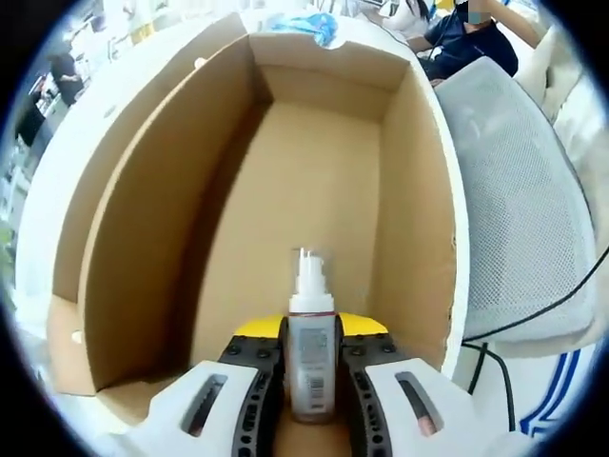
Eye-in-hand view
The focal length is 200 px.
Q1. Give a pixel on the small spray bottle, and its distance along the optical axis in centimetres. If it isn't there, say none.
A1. 311,352, 10cm

